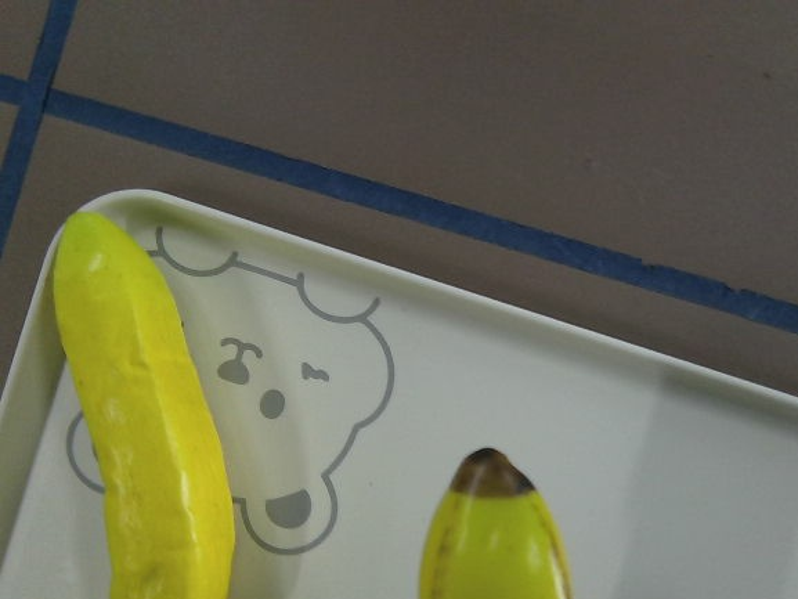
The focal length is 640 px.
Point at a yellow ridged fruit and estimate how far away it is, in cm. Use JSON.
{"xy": [495, 587], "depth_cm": 12.6}
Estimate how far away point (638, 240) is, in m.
0.23
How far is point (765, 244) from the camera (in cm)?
23.0
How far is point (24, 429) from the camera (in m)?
0.23
